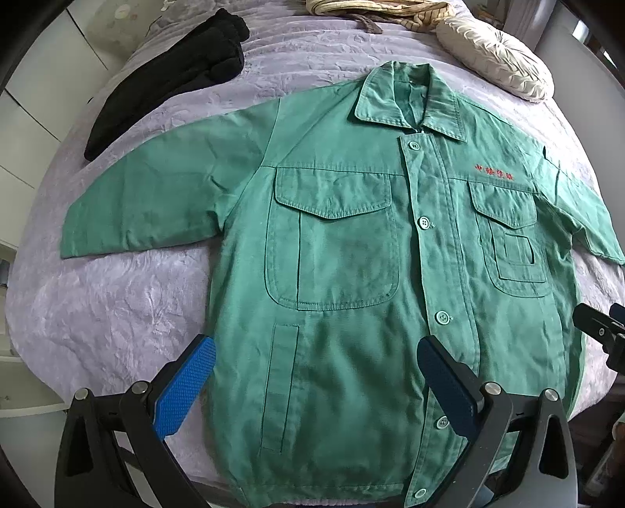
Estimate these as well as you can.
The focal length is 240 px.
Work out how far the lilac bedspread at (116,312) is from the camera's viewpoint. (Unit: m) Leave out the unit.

0.237

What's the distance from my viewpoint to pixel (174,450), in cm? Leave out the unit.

18.8

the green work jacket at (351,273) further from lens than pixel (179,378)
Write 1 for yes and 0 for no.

1

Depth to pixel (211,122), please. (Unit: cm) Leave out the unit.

28.9

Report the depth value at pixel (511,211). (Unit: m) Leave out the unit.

0.221

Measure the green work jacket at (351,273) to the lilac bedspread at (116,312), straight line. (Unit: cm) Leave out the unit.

30.0

